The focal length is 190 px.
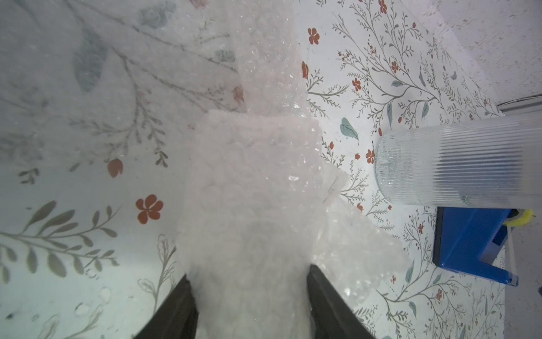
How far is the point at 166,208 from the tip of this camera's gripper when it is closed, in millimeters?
71

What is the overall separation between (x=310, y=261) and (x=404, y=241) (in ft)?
0.689

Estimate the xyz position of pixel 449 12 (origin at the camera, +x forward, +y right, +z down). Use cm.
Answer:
(29.9, 30.2, -23.0)

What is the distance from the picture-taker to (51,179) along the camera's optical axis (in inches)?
3.96

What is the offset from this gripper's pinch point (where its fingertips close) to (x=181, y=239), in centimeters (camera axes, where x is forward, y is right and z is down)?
(3.0, -5.2, -0.6)

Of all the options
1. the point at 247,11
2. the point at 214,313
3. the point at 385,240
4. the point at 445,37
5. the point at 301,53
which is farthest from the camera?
the point at 445,37

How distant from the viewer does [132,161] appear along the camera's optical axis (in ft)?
0.381

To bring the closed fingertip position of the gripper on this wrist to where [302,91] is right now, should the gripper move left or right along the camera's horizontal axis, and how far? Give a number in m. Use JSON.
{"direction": "right", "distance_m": 0.038}

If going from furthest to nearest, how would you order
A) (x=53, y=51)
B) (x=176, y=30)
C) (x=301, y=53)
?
1. (x=301, y=53)
2. (x=176, y=30)
3. (x=53, y=51)

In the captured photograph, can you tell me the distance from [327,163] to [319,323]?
0.134 meters

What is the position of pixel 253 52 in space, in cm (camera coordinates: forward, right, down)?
(15.0, -0.5, -8.6)

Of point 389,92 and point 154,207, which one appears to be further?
point 389,92

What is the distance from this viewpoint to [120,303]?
111 mm

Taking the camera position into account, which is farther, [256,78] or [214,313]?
[256,78]

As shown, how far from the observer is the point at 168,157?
12.5 cm

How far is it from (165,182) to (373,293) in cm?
23.5

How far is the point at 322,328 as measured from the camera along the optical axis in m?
0.071

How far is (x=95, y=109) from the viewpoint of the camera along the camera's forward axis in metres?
0.110

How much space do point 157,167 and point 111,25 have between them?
8.4cm

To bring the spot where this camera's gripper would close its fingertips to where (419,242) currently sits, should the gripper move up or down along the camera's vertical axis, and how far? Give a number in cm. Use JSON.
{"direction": "down", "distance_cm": 4.1}

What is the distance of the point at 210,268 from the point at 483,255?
1.174 ft

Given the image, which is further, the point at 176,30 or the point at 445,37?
the point at 445,37

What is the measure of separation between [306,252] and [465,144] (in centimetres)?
18.8

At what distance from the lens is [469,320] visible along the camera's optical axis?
295 millimetres

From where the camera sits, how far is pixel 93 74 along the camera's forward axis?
0.110 meters

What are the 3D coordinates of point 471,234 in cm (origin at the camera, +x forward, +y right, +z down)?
(25.6, 28.8, 8.5)

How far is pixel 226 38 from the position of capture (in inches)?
5.63
